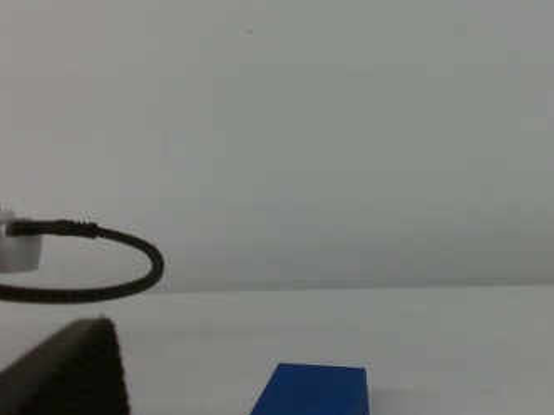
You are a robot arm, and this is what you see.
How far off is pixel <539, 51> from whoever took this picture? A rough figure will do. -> 57 centimeters, roughly.
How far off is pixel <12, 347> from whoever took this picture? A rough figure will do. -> 59 centimeters, roughly.
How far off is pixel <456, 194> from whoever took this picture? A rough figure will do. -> 63 centimeters, roughly.
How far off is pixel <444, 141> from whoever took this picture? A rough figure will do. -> 61 centimeters, roughly.
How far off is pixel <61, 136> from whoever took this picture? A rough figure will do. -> 67 centimeters, roughly.
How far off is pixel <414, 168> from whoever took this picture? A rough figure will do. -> 63 centimeters, roughly.
